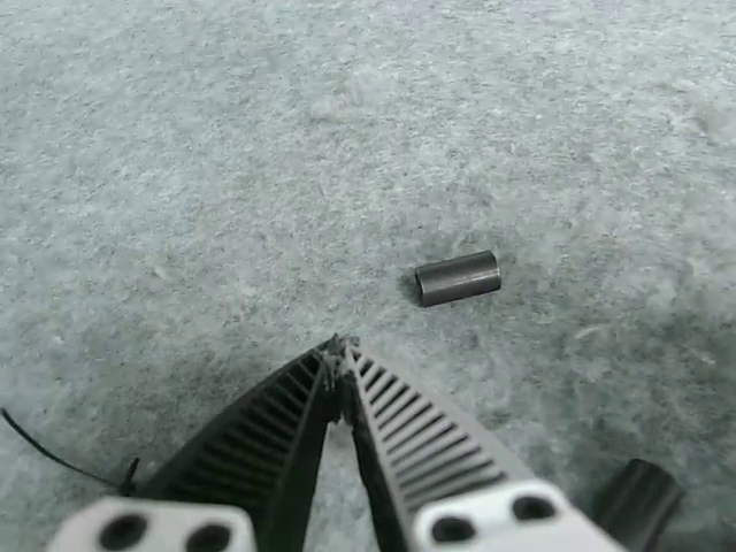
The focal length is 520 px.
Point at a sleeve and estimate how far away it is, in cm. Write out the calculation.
Pixel: (458, 277)
Endpoints: (418, 287), (499, 269)
Size in the image = sqrt((499 - 418)^2 + (287 - 269)^2) = 83 px
Real size ≈ 3.5 cm
Distance from the camera = focal length * real size / size in the image = 520 * 3.5 / 83 = 21.9 cm
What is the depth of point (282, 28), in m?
0.36
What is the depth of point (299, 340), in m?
0.22
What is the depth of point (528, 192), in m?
0.26
